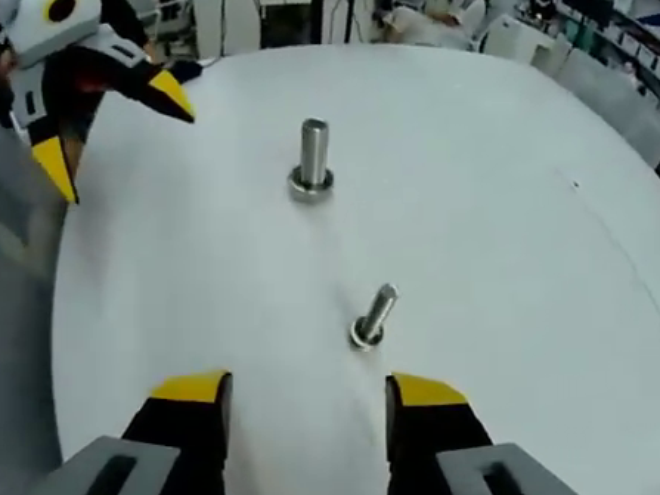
i need the depth for point x=61, y=441
Roughly is fine. 4 in
Can you estimate how far point x=392, y=142 is from point x=61, y=441? Roughly is fine. 16 in
When you look at this photo, can you tell me which of the two, point x=189, y=163 or point x=133, y=287, is positioned farther away from the camera that took it? point x=189, y=163
Depth estimate for point x=327, y=198, please. Roughly is fine. 10 in
What's the depth to point x=263, y=282? Roughly is fine. 8 in
Report the depth value at point x=513, y=299. Roughly is fine. 9 in
how far away is point x=392, y=142 from the camera in this shot
Roughly is fine. 13 in
